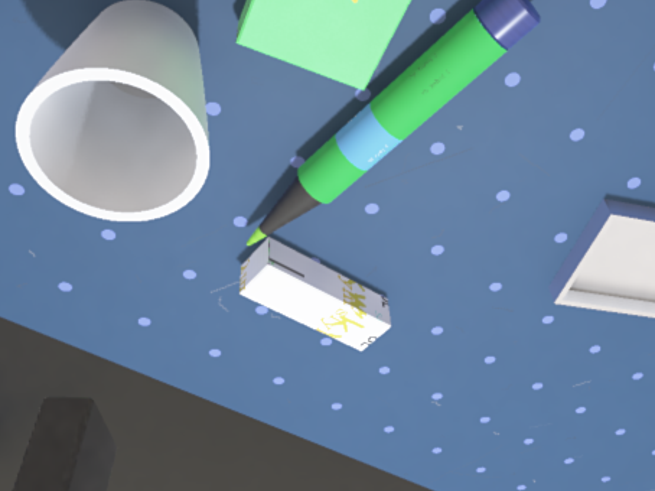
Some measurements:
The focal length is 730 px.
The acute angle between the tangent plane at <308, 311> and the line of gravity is 90 degrees.
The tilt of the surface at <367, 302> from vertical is 0 degrees.
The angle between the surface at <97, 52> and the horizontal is 83 degrees.
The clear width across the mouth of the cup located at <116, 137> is 4.7 cm.
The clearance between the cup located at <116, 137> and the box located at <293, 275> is 7.5 cm.
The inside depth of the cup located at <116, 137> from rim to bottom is 5.5 cm.
